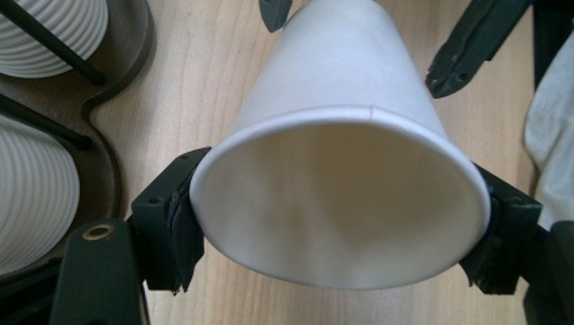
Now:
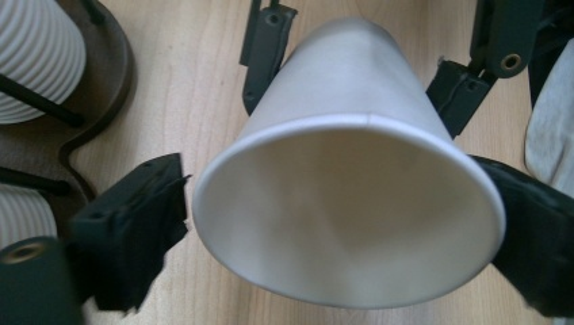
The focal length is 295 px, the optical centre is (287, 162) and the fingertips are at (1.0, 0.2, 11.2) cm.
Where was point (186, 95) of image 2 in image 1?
[203, 61]
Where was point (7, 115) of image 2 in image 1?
[35, 69]
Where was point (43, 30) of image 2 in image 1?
out of view
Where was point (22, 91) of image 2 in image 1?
[54, 42]
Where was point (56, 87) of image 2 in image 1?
[83, 41]
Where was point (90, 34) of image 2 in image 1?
out of view
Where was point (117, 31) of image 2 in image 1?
out of view
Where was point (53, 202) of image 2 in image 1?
[75, 155]
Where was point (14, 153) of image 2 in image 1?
[38, 107]
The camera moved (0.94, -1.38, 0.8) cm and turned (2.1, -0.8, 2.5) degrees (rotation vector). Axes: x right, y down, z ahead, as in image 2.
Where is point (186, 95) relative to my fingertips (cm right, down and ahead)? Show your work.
Match in image 1: (203, 61)
Lens distortion: small
With the camera's turn undone = (203, 61) rotated by (-2.1, 0.8, -2.5) degrees = (204, 77)
Shift in x = 204 − 186 = 18 px
Pixels from centre = 204 − 287 = -83 px
Depth = (focal length × move right − pixels from centre × move ahead) / shift = (295 × 0.94 − (-83) × 0.8) / 18 = (277.3 − (-66.4)) / 18 = 343.7 / 18 = 19.1 cm
Right of the camera = (x − centre x) × depth / focal length = (186 − 287) × 19.1 / 295 = -6.5 cm
Down from the camera = (y − centre y) × depth / focal length = (95 − 162) × 19.1 / 295 = -4.3 cm
Offset = (right, down, depth) − fingertips = (-6.5, -4.3, 19.1) − (1.0, 0.2, 11.2) = (-7.5, -4.5, 7.9) cm
Is that point where the fingertips would close? no
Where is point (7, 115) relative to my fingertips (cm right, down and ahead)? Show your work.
Match in image 1: (35, 69)
Lens distortion: small
With the camera's turn undone = (35, 69) rotated by (-2.1, 0.8, -2.5) degrees = (41, 92)
Shift in x = 41 − 7 = 34 px
Pixels from centre = 41 − 287 = -246 px
Depth = (focal length × move right − pixels from centre × move ahead) / shift = (295 × 0.94 − (-246) × 0.8) / 34 = (277.3 − (-196.8)) / 34 = 474.1 / 34 = 13.9 cm
Right of the camera = (x − centre x) × depth / focal length = (7 − 287) × 13.9 / 295 = -13.2 cm
Down from the camera = (y − centre y) × depth / focal length = (115 − 162) × 13.9 / 295 = -2.2 cm
Offset = (right, down, depth) − fingertips = (-13.2, -2.2, 13.9) − (1.0, 0.2, 11.2) = (-14.2, -2.4, 2.7) cm
Is that point where the fingertips would close? no
